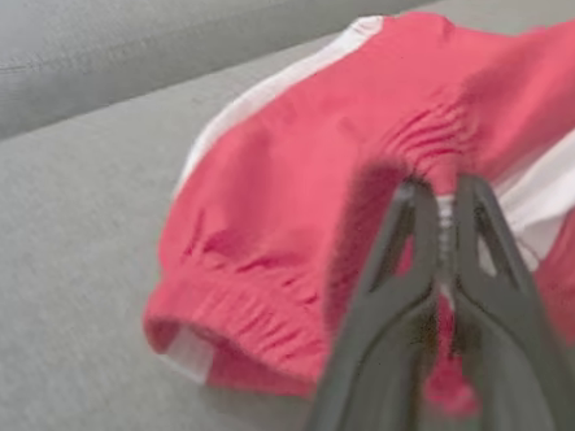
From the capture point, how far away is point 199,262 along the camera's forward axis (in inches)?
8.33

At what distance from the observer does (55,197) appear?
330mm

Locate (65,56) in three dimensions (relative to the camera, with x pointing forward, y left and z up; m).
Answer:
(0.535, 0.170, 0.126)

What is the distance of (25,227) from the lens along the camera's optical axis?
0.31 metres

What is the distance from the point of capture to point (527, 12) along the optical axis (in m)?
0.44

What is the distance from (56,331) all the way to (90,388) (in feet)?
0.10

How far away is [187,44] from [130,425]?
396 mm

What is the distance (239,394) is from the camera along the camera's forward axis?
0.23 meters

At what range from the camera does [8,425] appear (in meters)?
0.24

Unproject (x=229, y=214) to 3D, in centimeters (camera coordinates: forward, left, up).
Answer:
(21.9, 1.8, 0.1)

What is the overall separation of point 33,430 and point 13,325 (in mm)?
49

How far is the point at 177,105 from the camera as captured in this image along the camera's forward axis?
1.268 ft

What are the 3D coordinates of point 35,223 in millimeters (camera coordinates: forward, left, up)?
(315, 109, -2)

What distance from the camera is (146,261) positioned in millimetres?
285

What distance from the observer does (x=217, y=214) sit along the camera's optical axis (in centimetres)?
22.1
